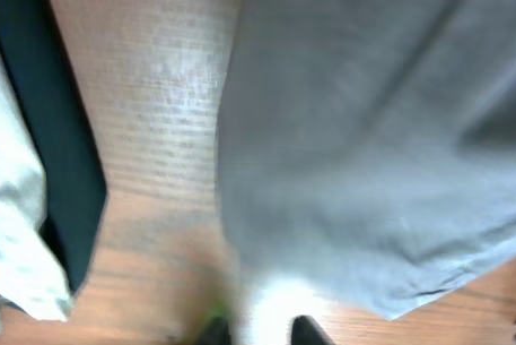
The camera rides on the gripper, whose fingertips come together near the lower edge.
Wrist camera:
Input: Looking at the gripper, is the grey cloth at (420, 113) off to its left or its right? Return JSON.
Output: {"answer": "right"}
Input: depth from camera for the grey cloth at (420, 113)
Measure in millimetres. Return JSON.
Output: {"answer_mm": 182}
